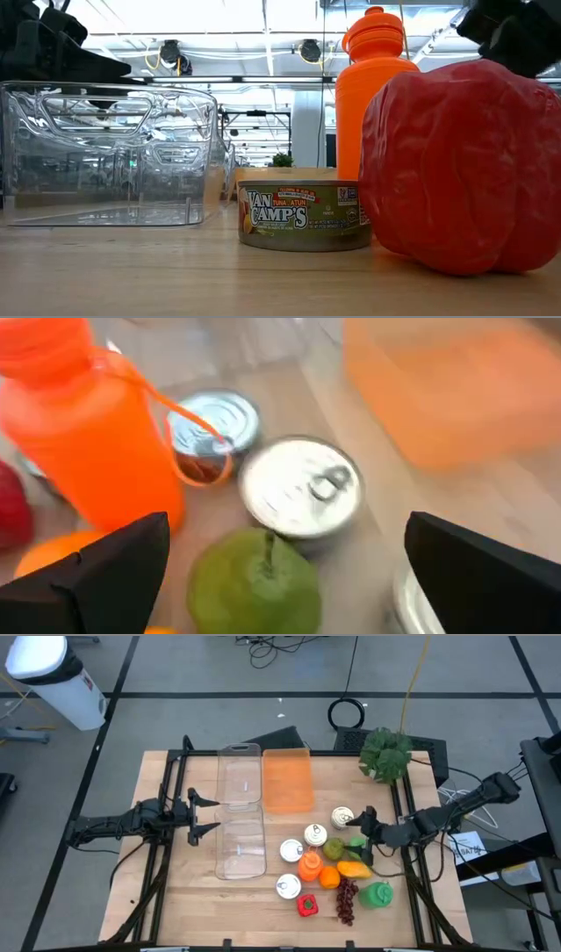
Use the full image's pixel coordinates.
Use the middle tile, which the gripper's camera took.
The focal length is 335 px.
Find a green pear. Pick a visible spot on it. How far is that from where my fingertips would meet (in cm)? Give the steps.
Where the fingertips would meet: at (286, 524), depth ≈ 10.9 cm
Green pear: at (255, 588), depth ≈ 16.2 cm
Forward = object depth - fingertip depth = 16.2 - 10.9 = 5.3 cm
Right of the fingertips ≈ -1.0 cm
Down from the fingertips ≈ 4.0 cm
Total distance = √(forward² + right² + down²) = √(5.3² + (-1.0)² + 4.0²) = 6.7 cm
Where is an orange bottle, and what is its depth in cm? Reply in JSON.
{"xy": [77, 414], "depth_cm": 15.4}
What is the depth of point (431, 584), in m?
0.091
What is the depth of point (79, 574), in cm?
6.4
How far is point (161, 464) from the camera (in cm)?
20.8
